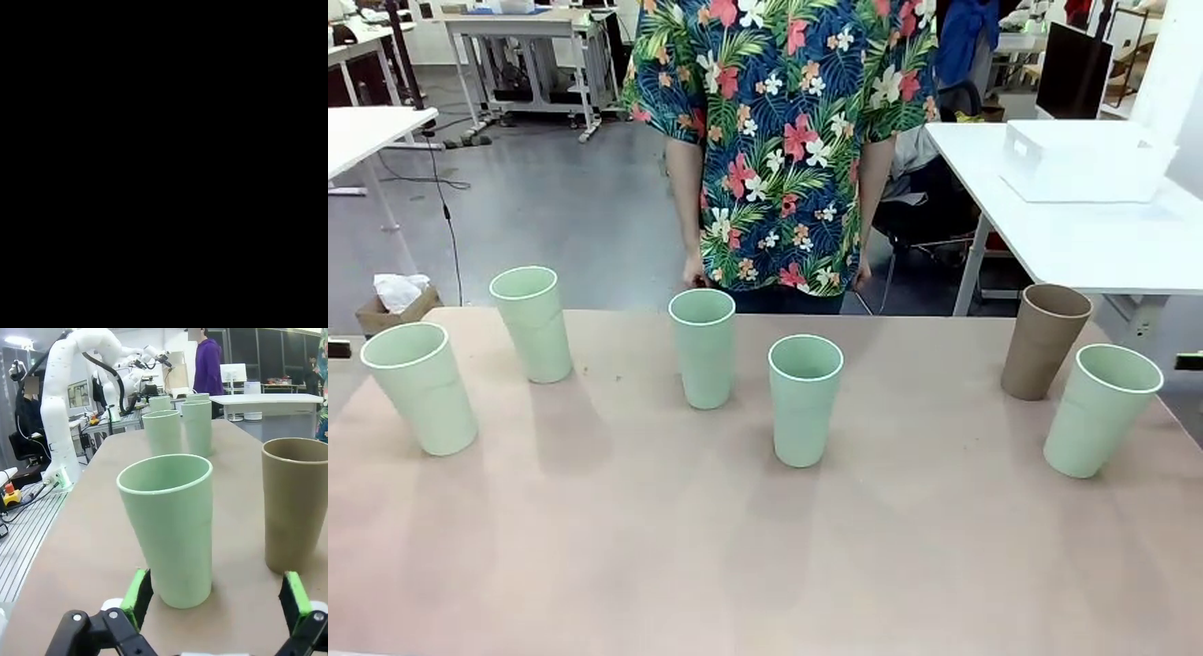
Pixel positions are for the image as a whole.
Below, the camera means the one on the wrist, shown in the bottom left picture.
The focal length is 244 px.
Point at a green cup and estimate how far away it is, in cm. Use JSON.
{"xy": [169, 526], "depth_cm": 20.1}
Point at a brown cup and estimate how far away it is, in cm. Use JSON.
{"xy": [299, 502], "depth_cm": 23.6}
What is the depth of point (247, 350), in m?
5.078
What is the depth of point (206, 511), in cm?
21.7
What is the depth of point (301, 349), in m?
5.089
